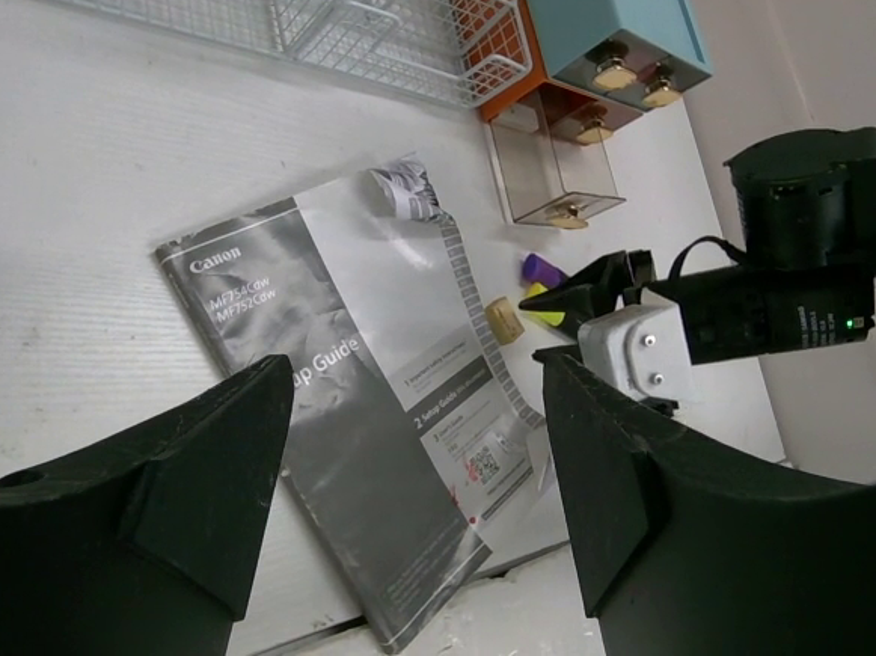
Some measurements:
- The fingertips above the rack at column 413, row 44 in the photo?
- No.
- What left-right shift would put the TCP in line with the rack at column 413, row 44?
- About 0.5 inches left.
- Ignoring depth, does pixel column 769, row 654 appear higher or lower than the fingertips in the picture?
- Pixel column 769, row 654 is lower in the picture.
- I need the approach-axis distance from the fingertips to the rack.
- Estimated 16.0 inches.
